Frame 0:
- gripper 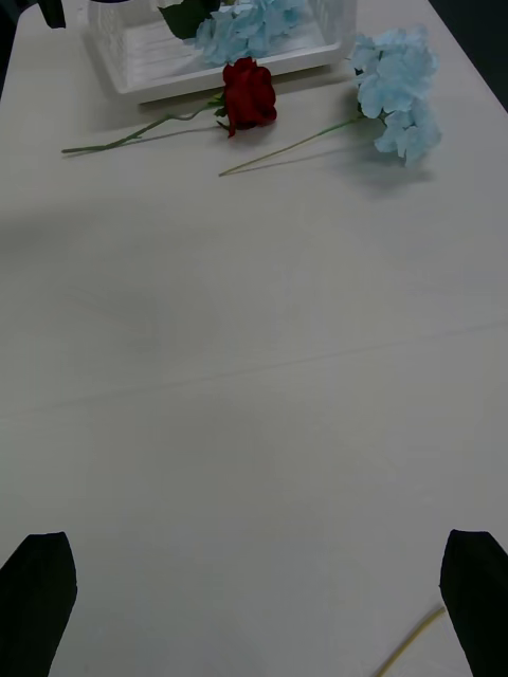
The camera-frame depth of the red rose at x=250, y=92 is 53 cm.
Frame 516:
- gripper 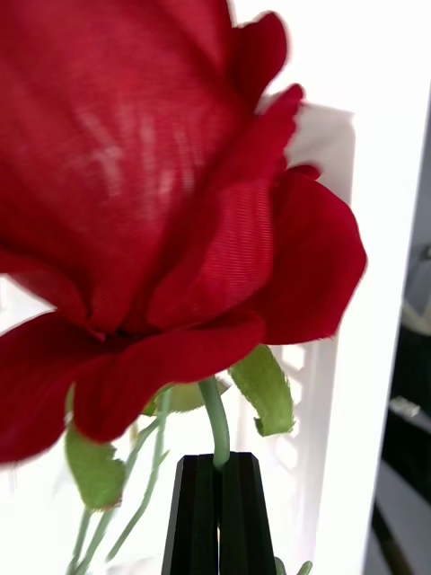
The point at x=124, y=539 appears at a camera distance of 29 cm.
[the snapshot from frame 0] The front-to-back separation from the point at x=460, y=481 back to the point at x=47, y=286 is 15 cm.
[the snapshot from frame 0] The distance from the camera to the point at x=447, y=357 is 40 cm.
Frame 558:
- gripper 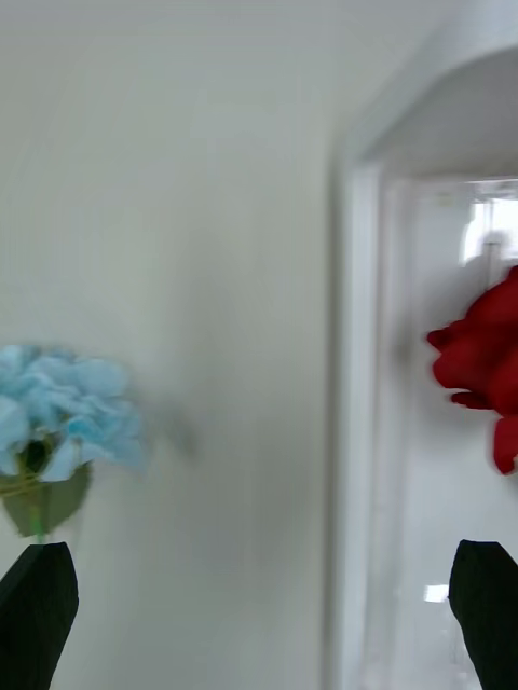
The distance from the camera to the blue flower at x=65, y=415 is 25 cm.
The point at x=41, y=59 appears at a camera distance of 26 cm.
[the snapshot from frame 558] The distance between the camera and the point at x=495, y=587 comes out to 9 cm.
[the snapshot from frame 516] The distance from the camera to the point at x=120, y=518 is 29 cm.
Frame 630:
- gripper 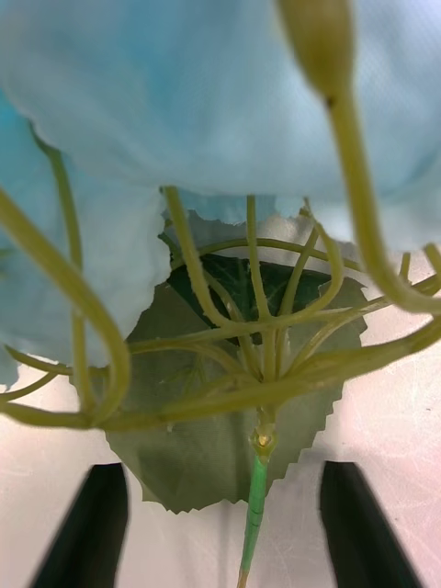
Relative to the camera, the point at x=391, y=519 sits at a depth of 11 cm.
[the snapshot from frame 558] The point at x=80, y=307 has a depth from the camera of 28 cm.
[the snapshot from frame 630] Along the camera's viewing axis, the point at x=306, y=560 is 12 cm out.
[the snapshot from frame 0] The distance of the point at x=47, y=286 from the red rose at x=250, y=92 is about 36 cm.
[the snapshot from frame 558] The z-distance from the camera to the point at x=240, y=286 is 25 cm.
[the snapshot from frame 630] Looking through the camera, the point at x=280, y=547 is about 12 cm away.
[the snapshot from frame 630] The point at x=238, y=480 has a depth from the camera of 11 cm.
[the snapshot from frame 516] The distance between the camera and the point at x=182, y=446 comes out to 30 cm.
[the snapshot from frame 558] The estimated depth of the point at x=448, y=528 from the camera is 25 cm.
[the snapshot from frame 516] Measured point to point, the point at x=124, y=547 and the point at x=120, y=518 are 3 cm apart.
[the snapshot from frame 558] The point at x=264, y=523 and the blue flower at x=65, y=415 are 14 cm apart.
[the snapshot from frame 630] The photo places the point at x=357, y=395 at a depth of 10 cm.
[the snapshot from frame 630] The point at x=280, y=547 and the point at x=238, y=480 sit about 3 cm from each other.
